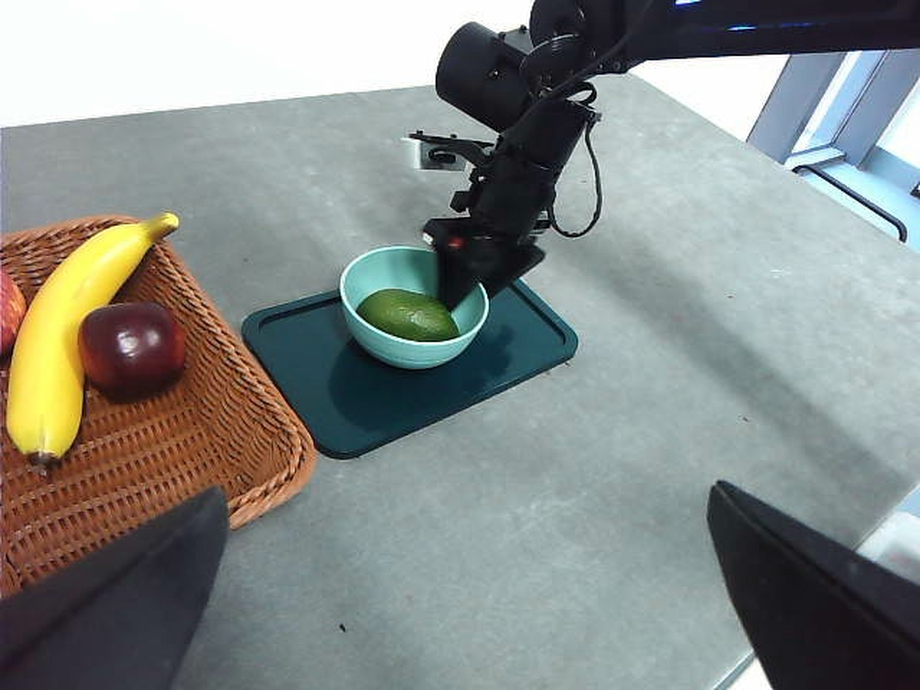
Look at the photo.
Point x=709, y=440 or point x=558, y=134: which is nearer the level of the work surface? point x=709, y=440
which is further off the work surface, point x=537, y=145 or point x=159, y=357 point x=537, y=145
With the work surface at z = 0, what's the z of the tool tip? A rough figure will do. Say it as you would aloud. twenty-nine centimetres
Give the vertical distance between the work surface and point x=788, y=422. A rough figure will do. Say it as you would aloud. zero centimetres
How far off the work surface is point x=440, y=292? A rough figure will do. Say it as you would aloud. four centimetres
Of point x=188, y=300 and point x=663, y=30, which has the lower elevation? point x=188, y=300
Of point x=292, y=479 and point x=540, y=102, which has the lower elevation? point x=292, y=479
